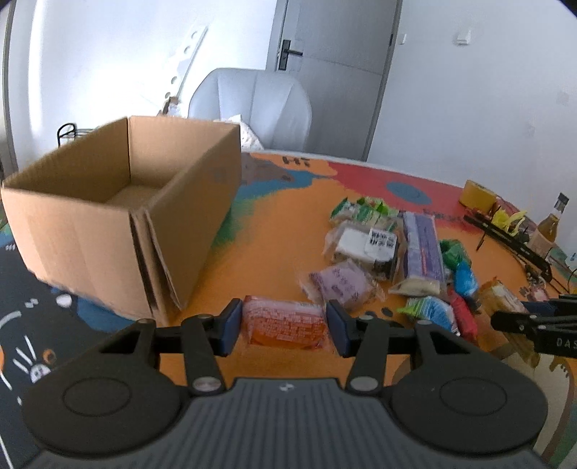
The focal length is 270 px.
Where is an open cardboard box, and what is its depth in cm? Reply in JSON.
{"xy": [119, 223], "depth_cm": 11.5}
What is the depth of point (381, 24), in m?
1.385
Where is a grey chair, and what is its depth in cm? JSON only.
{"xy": [252, 108], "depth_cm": 98.2}
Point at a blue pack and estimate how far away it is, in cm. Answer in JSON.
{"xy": [431, 310], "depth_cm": 19.0}
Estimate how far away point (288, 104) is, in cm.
95.1
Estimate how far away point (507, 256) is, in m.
0.346
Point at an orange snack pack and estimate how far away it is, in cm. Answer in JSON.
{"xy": [285, 325], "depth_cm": 13.5}
